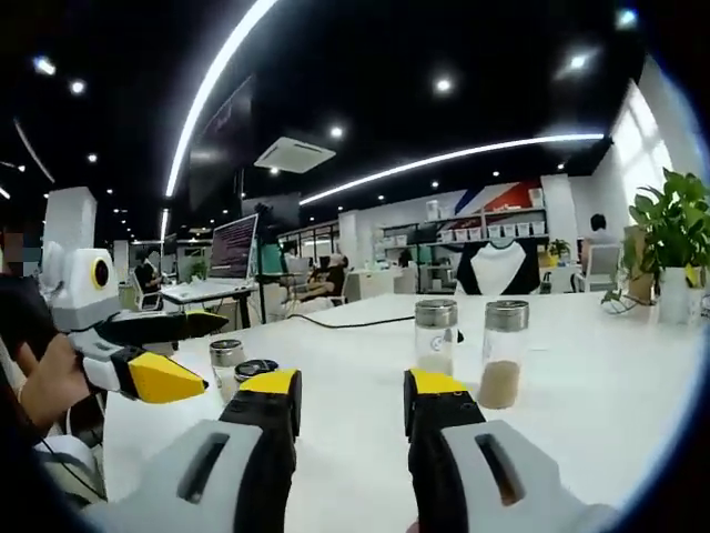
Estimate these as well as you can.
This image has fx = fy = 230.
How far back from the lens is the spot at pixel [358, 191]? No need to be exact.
Approx. 543 centimetres
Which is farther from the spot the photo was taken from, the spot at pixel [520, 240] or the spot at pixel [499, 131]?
The spot at pixel [499, 131]
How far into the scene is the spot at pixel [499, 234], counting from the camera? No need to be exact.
Approx. 405 centimetres
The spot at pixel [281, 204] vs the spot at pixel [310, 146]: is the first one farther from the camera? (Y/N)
N
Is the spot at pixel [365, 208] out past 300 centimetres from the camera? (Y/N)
Y
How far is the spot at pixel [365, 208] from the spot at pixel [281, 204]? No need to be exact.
Approx. 397 centimetres
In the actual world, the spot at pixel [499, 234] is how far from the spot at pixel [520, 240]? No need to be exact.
Approx. 387 centimetres
